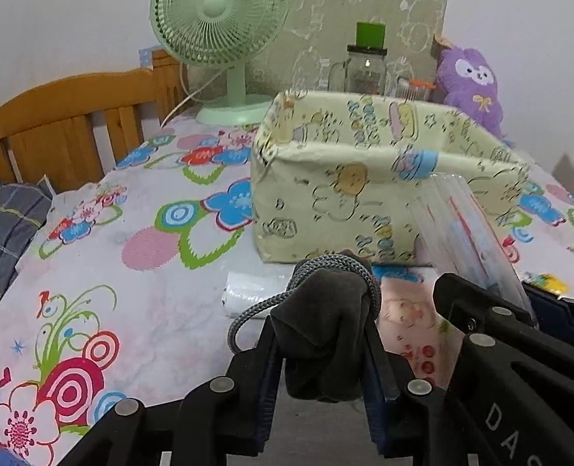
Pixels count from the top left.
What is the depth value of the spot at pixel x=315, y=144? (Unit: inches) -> 7.1 in.
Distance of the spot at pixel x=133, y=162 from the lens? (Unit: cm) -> 41.9 cm.
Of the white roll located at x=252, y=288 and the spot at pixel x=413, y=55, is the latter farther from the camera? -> Yes.
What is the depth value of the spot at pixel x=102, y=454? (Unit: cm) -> 4.9 cm.
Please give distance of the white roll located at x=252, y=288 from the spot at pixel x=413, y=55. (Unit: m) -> 0.639 m.
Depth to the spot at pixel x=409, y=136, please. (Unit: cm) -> 31.2 cm.
